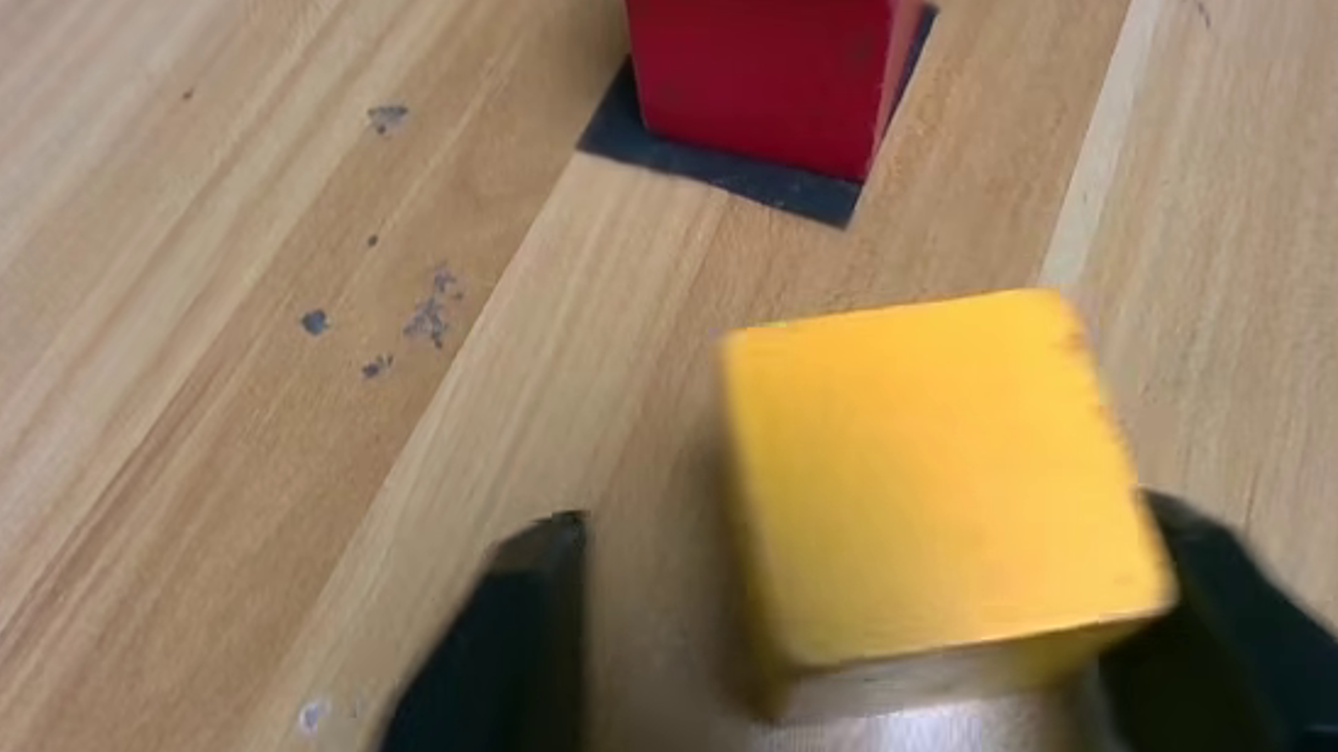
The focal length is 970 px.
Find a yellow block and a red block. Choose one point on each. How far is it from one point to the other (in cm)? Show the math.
Yellow block: pixel (948, 538), depth ~ 9.5 cm
Red block: pixel (770, 67), depth ~ 14.8 cm
Difference across the image ~ 7.1 cm
Depth difference = 14.8 - 9.5 = 5.3 cm
Distance = sqrt(difference across the image**2 + depth difference**2) = sqrt(7.1**2 + 5.3**2) = 8.9 cm
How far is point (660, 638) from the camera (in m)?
0.138
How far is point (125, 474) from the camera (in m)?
0.149
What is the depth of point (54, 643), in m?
0.139
